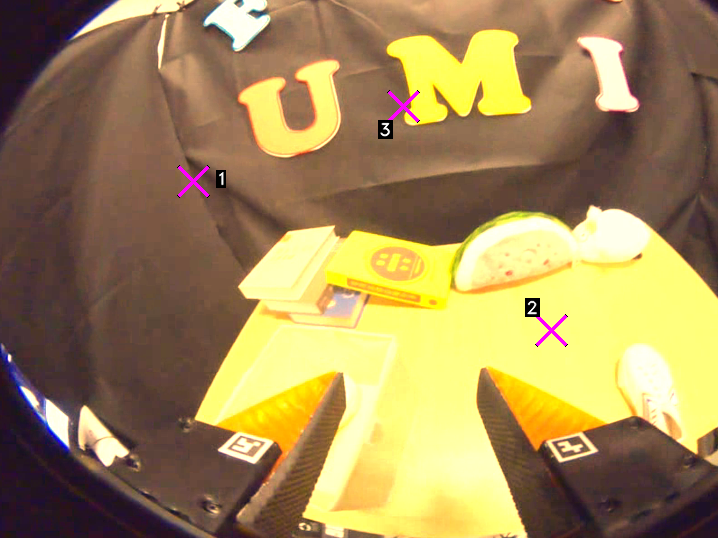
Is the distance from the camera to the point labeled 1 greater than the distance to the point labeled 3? yep
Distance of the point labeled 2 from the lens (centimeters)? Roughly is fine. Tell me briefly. It's about 44 cm away.
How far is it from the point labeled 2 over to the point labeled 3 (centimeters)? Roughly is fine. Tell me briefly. It comes to 73 cm.
